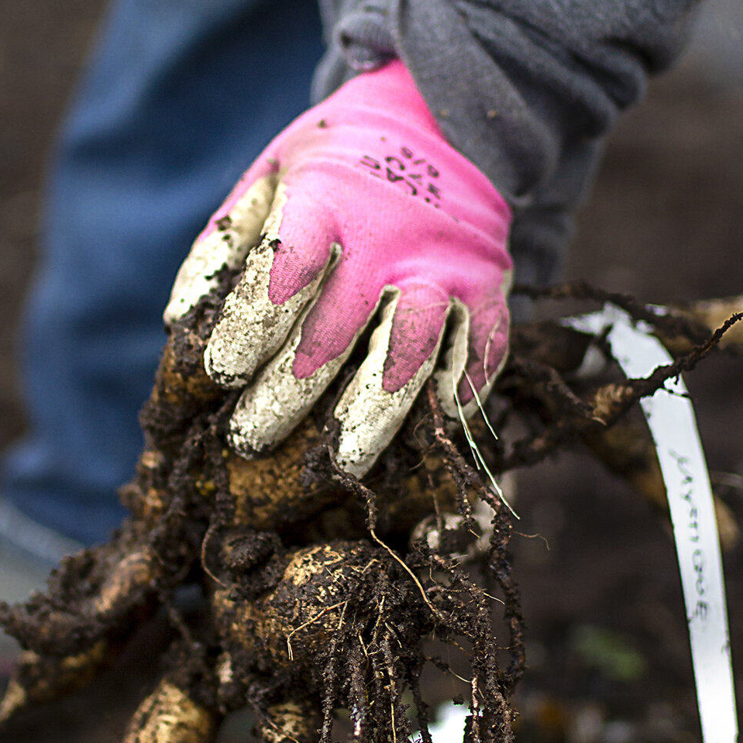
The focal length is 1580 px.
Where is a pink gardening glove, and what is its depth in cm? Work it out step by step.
Pixel: (353, 271)
Endpoints: (261, 452), (414, 84)
Size in the image = sqrt((414 - 261)**2 + (452 - 84)**2) = 399 px
Real size ~ 15.9 cm
Depth = focal length * real size / size in the image = 1580 * 15.9 / 399 = 63.0 cm
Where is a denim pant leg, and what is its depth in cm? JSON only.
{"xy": [160, 105], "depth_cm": 98.4}
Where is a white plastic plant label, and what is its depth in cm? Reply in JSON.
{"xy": [686, 527], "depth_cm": 67.6}
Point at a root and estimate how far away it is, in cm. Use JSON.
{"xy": [348, 610], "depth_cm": 61.8}
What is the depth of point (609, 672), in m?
1.004
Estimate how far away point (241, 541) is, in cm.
65.7
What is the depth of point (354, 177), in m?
0.626
